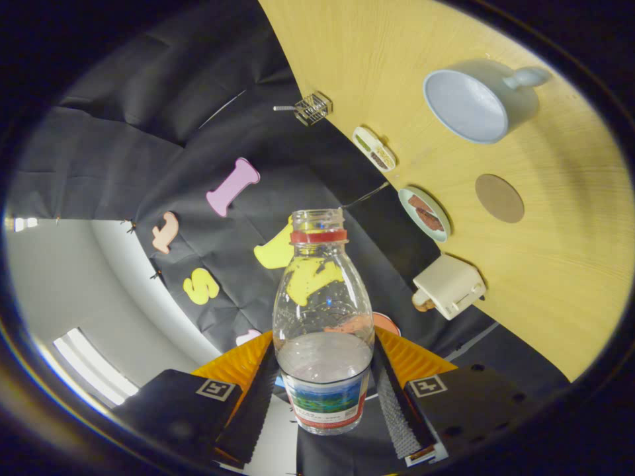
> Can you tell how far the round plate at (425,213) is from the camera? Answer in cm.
52.9 centimetres
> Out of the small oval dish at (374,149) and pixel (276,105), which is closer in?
the small oval dish at (374,149)
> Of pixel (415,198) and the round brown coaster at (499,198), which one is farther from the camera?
pixel (415,198)
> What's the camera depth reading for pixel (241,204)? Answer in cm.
88.7 centimetres
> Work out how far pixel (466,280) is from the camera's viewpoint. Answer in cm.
46.9 centimetres
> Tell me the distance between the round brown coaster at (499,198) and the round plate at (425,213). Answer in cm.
27.3 centimetres
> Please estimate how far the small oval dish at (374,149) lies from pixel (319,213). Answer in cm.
54.4 centimetres
